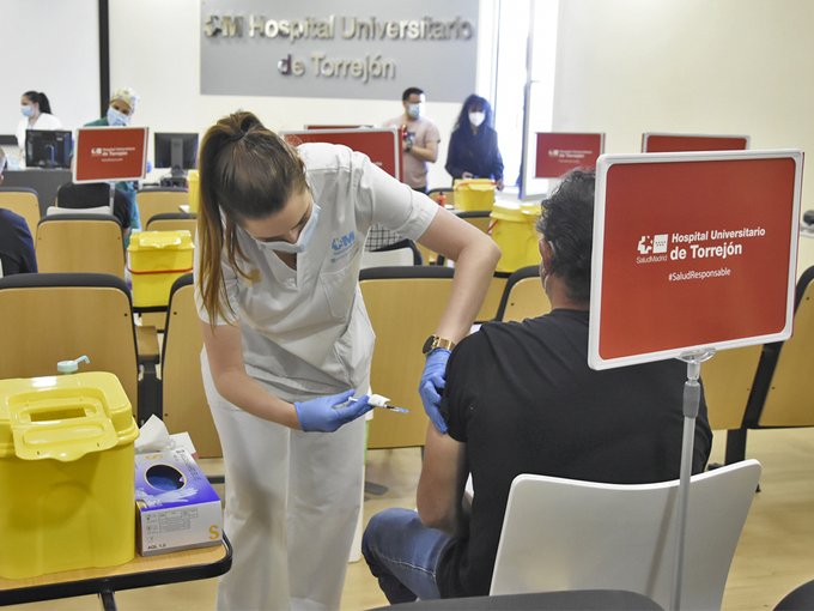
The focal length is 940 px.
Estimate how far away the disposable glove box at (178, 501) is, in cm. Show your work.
Edge pixels: (178, 447), (178, 550)
Actual size ≈ 15.8 cm
Size in pixels = 550 - 447 = 103 px
Distance = focal length · actual size / size in pixels = 940 · 15.8 / 103 = 144.2 cm
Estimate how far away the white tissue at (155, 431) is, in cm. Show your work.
Edge pixels: (153, 414), (153, 452)
Actual size ≈ 6.7 cm
Size in pixels = 452 - 414 = 38 px
Distance = focal length · actual size / size in pixels = 940 · 6.7 / 38 = 165.7 cm
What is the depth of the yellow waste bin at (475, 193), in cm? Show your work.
Edge pixels: (453, 195), (495, 195)
Actual size ≈ 24.8 cm
Size in pixels = 495 - 453 = 42 px
Distance = focal length · actual size / size in pixels = 940 · 24.8 / 42 = 555.0 cm
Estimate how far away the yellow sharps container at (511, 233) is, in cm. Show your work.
Edge pixels: (510, 201), (510, 273)
Actual size ≈ 31.2 cm
Size in pixels = 273 - 201 = 72 px
Distance = focal length · actual size / size in pixels = 940 · 31.2 / 72 = 407.3 cm
